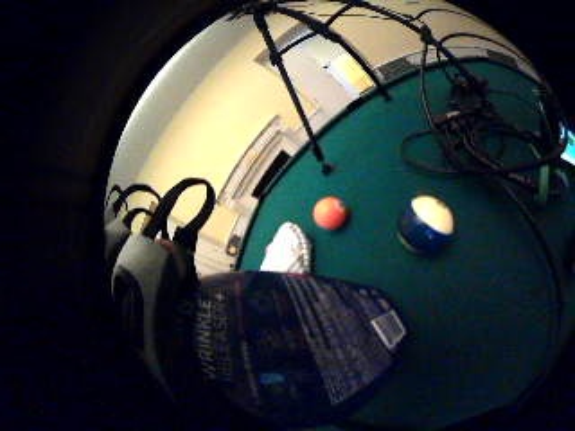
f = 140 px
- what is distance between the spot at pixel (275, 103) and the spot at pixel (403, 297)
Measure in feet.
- around 10.7 feet
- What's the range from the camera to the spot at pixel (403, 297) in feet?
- around 0.4 feet
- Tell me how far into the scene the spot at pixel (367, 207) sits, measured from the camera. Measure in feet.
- around 0.8 feet
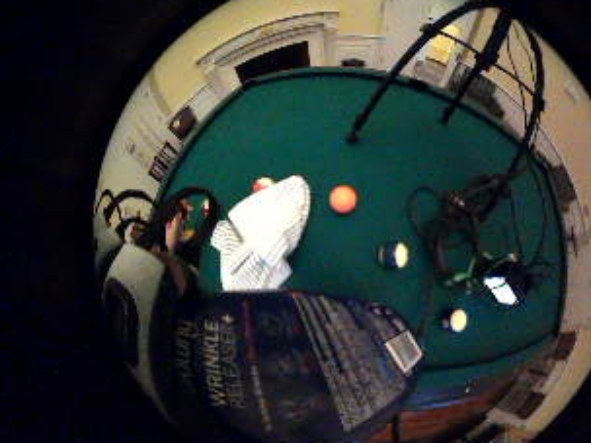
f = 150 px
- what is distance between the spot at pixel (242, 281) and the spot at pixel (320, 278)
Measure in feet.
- around 0.6 feet
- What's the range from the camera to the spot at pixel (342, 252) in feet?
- around 1.0 feet
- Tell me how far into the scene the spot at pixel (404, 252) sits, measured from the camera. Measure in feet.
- around 0.7 feet
